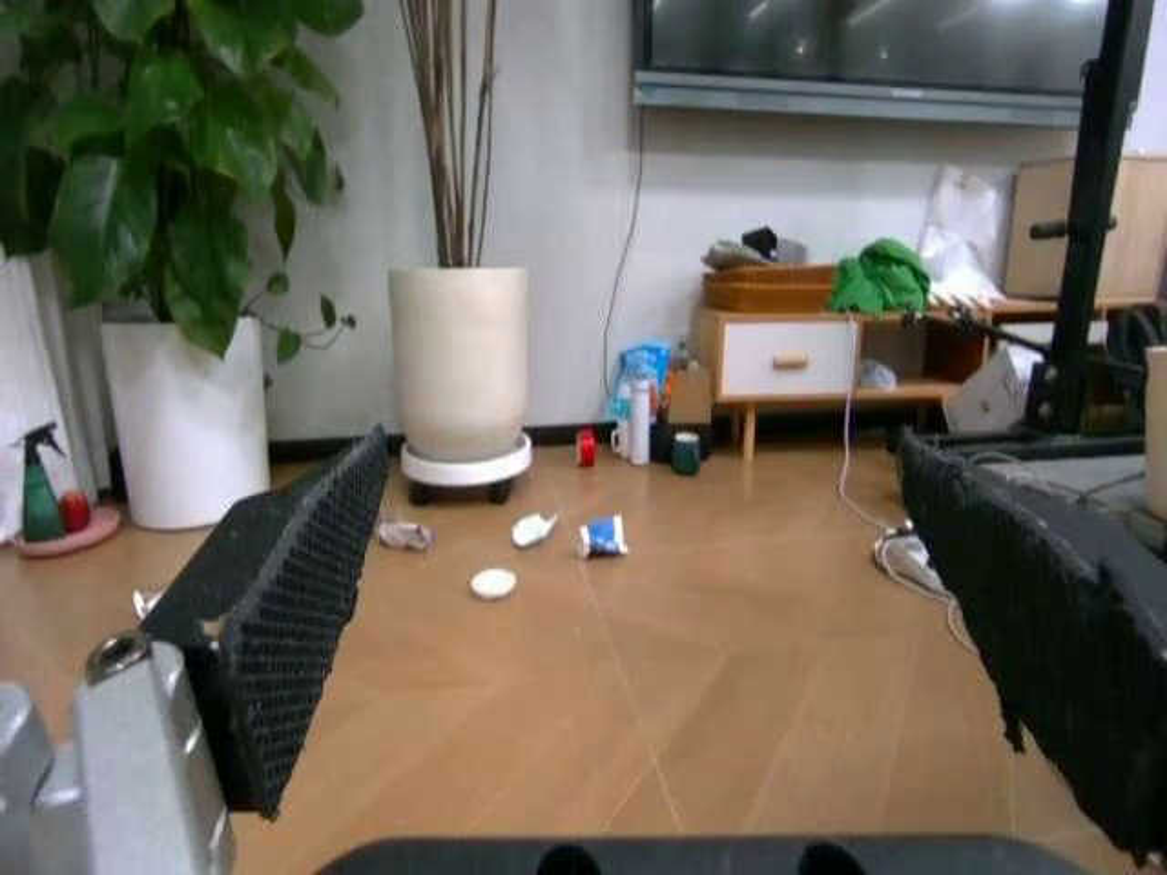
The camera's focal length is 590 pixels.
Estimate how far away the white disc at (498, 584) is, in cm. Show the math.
Physical size ~ 9.9 cm
Edge pixels: (469, 584), (516, 584)
Size in the image = 516 - 469 = 47 px
Distance = focal length * physical size / size in the image = 590 * 9.9 / 47 = 124.3 cm
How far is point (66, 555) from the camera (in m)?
1.364
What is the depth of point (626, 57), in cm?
199.6
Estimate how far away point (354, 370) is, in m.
2.006
